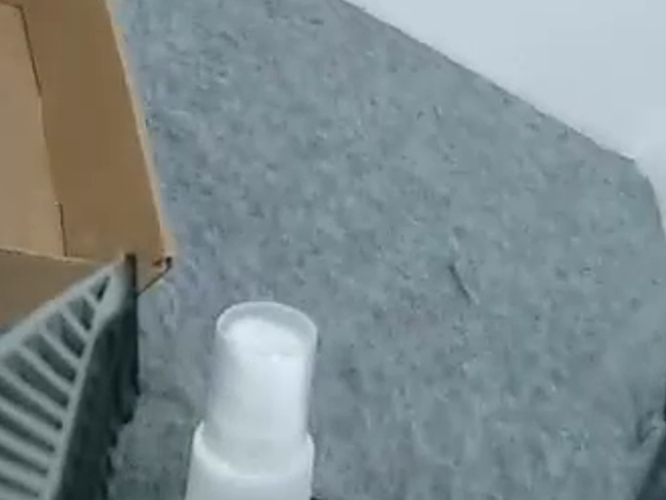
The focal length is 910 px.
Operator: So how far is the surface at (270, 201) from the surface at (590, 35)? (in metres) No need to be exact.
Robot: 0.35 metres
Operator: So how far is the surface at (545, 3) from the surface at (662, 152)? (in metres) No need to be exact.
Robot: 0.23 metres
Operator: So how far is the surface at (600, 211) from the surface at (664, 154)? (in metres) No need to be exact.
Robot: 0.17 metres
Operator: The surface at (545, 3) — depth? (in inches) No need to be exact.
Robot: 26 inches
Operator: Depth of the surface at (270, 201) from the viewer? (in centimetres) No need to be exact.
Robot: 46 centimetres
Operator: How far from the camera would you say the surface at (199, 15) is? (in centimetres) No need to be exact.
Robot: 50 centimetres
